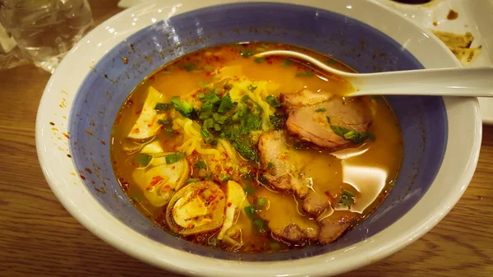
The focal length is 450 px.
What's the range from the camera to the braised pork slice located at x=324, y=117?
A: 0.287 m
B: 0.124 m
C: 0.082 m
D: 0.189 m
A
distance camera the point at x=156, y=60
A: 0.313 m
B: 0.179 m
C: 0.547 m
A
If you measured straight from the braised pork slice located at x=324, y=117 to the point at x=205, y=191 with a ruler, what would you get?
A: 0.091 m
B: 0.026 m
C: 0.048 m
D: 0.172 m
A
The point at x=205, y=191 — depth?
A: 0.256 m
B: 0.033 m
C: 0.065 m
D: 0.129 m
A
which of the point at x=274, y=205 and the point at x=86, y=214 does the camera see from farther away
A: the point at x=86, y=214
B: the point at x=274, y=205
B
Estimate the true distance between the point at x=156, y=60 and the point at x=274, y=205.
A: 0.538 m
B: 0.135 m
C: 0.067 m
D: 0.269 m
B
